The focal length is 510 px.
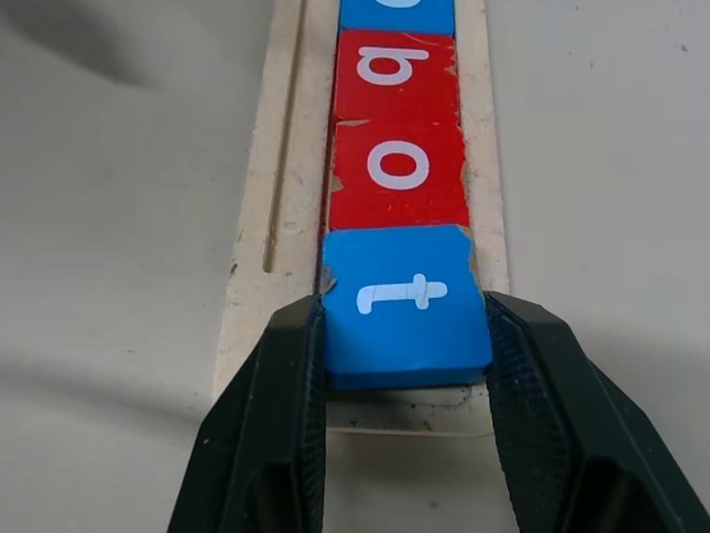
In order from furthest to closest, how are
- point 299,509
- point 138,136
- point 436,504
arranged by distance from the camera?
point 138,136
point 436,504
point 299,509

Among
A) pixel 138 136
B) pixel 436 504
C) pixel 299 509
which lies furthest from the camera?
pixel 138 136

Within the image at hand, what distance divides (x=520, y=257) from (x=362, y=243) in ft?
0.13

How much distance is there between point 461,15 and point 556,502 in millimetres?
131

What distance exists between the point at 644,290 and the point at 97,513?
0.12m

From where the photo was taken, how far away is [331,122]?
0.13 meters

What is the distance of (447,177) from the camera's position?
111 millimetres

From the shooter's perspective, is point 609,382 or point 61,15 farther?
point 61,15

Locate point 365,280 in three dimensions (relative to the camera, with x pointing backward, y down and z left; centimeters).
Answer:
(-9.5, 0.3, -0.2)

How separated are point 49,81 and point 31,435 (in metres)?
0.09

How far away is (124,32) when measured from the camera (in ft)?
0.46

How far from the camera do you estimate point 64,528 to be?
0.09 metres

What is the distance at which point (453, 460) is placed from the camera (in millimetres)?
96

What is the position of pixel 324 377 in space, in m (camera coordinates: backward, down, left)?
(-0.088, 0.019, 0.005)

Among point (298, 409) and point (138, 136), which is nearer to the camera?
point (298, 409)

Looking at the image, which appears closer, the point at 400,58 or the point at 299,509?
the point at 299,509

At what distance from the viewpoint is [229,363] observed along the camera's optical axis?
105 mm

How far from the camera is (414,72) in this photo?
0.13 m

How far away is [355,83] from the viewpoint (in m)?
0.12

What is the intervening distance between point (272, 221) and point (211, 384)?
3.9cm

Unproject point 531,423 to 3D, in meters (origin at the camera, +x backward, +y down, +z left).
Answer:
(-0.072, 0.022, -0.025)

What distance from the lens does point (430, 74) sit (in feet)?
0.41
